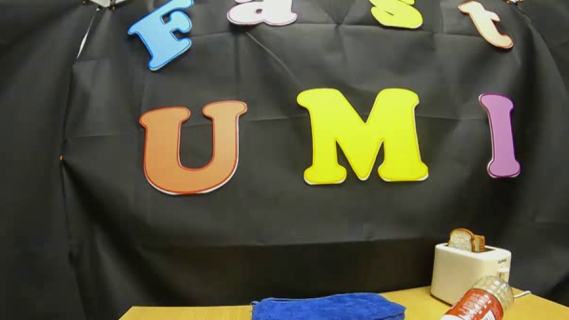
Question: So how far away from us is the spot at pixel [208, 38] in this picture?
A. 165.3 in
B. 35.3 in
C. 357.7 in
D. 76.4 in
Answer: B.

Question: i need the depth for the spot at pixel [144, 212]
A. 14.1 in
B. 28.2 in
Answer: B.

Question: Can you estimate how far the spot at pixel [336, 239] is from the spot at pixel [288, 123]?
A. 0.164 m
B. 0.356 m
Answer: B.

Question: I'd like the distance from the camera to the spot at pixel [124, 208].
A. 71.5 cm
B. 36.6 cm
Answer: A.

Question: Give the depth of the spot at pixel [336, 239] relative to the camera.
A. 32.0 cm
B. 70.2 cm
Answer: B.

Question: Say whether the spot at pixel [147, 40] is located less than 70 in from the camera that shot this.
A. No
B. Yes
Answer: B.

